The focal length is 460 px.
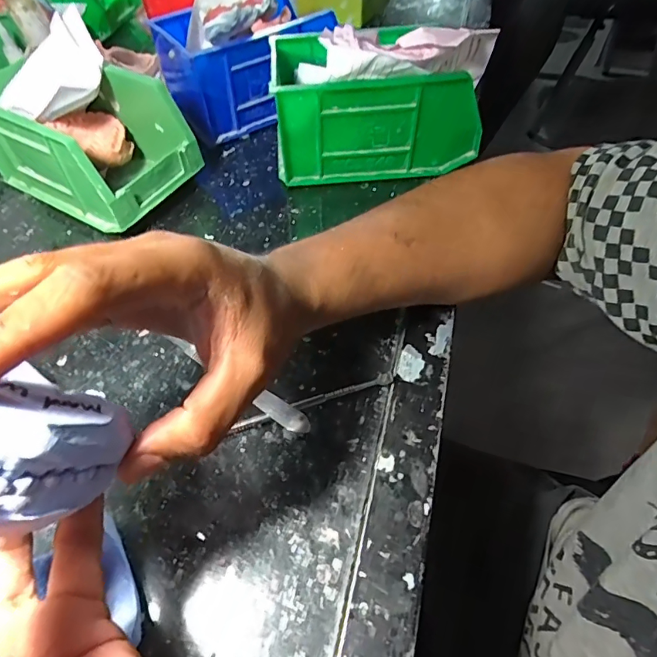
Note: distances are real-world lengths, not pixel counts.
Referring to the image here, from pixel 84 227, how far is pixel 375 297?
26.3 centimetres

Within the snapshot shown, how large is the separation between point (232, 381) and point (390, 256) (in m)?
0.125

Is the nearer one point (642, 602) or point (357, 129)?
point (642, 602)

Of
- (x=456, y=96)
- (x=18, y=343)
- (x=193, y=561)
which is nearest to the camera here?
(x=18, y=343)

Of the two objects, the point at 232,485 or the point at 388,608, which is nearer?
the point at 388,608

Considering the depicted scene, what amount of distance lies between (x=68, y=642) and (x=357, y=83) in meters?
0.359

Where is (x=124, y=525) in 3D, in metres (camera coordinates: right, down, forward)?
(-0.107, 0.103, 0.242)

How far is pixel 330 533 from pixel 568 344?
3.632 feet

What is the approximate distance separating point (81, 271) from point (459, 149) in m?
0.350

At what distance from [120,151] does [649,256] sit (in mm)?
387

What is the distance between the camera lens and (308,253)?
25.3 centimetres

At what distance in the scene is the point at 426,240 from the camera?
0.275m

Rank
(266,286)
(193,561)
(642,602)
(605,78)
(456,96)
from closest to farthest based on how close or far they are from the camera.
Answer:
(266,286) < (193,561) < (642,602) < (456,96) < (605,78)

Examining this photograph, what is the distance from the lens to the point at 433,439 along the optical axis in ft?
0.890

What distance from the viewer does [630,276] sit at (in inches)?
11.12

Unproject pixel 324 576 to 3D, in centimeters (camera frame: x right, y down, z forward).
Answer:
(-0.3, 12.1, 23.0)

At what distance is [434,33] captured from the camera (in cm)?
32.5

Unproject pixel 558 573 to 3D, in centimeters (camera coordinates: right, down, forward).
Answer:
(16.3, 17.5, 34.7)

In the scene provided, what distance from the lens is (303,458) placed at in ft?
0.861

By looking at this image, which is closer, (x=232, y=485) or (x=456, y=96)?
(x=232, y=485)

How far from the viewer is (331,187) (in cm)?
40.7

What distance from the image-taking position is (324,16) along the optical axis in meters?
0.420

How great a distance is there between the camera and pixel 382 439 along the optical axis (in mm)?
272
